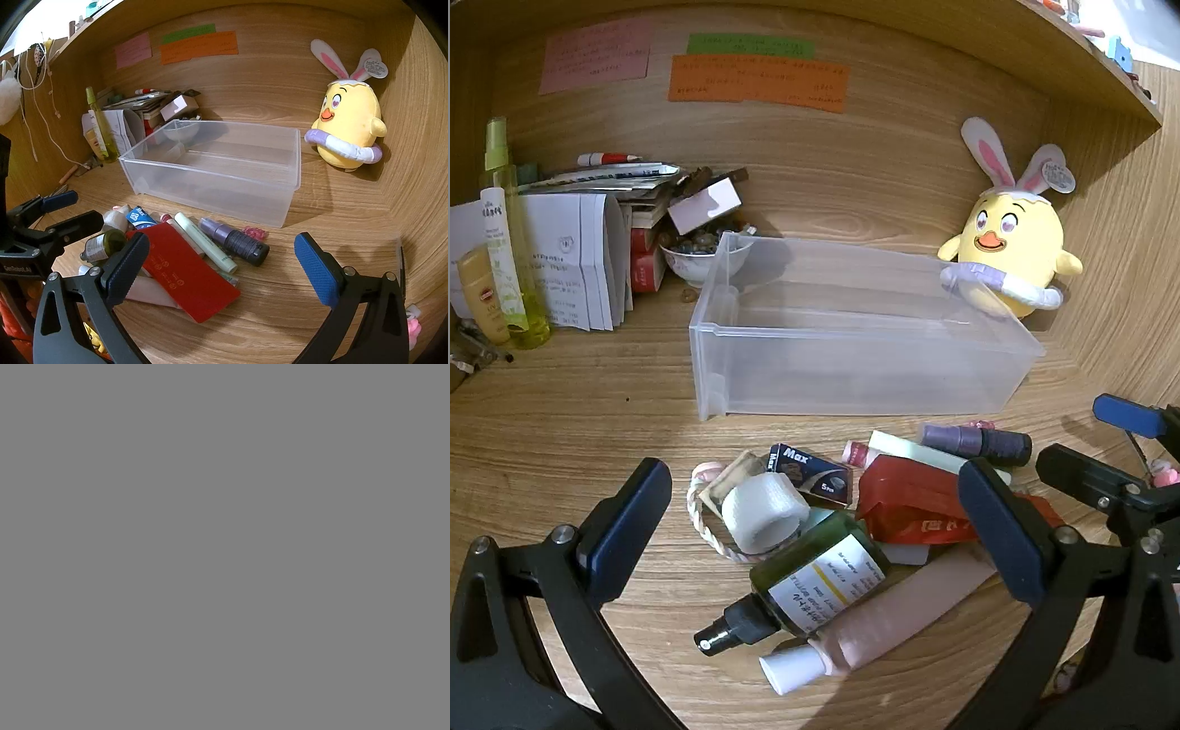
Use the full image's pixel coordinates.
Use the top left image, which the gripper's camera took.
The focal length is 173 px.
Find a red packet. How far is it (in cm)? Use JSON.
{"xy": [185, 274], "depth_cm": 14.3}
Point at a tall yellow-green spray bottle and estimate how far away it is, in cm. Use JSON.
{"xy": [101, 128], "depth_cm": 34.3}
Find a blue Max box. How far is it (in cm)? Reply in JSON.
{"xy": [140, 217], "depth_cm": 22.1}
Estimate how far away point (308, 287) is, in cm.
14.1
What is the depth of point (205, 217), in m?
0.235
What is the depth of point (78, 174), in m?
0.379
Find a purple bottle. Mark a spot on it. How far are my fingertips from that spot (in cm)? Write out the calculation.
Where the fingertips would meet: pixel (222, 233), depth ≈ 12.9 cm
Purple bottle: pixel (235, 241), depth ≈ 17.4 cm
Forward = object depth - fingertip depth = 17.4 - 12.9 = 4.5 cm
Right of the fingertips ≈ 1.4 cm
Down from the fingertips ≈ 2.1 cm
Distance = sqrt(forward^2 + right^2 + down^2) = sqrt(4.5^2 + 1.4^2 + 2.1^2) = 5.2 cm
